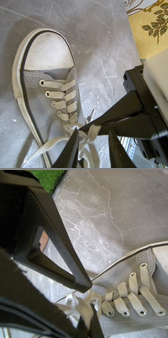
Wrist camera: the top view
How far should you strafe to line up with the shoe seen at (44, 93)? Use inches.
left by 2.6 in

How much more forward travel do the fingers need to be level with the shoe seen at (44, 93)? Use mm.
45 mm

